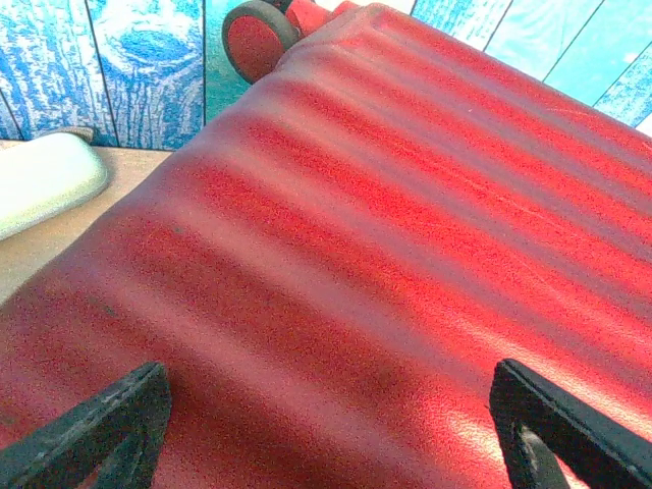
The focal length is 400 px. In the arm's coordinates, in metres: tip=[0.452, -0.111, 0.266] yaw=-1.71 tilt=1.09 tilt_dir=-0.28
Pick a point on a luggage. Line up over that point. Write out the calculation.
Luggage: pixel (387, 234)
Going straight down, the gripper lands at: (316, 397)
Offset right in the picture: about 0.024 m
Offset up in the picture: about 0.057 m
Picture right, in the arm's axes = (cos(yaw), sin(yaw)) = (cos(-1.71), sin(-1.71)) = (-0.139, -0.990)
Picture up, in the arm's axes = (-sin(yaw), cos(yaw)) = (0.990, -0.139)
Move = offset right * picture right + offset up * picture up = 0.024 * (-0.139, -0.990) + 0.057 * (0.990, -0.139) = (0.053, -0.032) m
New position = tip + move = (0.452, -0.111) + (0.053, -0.032) = (0.505, -0.143) m
Length of the move = sqrt(0.053^2 + (-0.032)^2) = 0.062 m
Already lined up (within 0.02 m)? 0.062 >= 0.02, so no
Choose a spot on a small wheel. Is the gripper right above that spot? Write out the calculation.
Small wheel: pixel (260, 39)
Going straight down, the gripper lands at: (316, 397)
Offset right in the picture: about -0.034 m
Offset up in the picture: about 0.227 m
Picture right, in the arm's axes = (cos(yaw), sin(yaw)) = (cos(-1.71), sin(-1.71)) = (-0.139, -0.990)
Picture up, in the arm's axes = (-sin(yaw), cos(yaw)) = (0.990, -0.139)
Move = offset right * picture right + offset up * picture up = -0.034 * (-0.139, -0.990) + 0.227 * (0.990, -0.139) = (0.229, 0.002) m
New position = tip + move = (0.452, -0.111) + (0.229, 0.002) = (0.681, -0.109) m
Length of the move = sqrt(0.229^2 + 0.002^2) = 0.229 m
Lined up (within 0.02 m)? 0.229 >= 0.02, so no
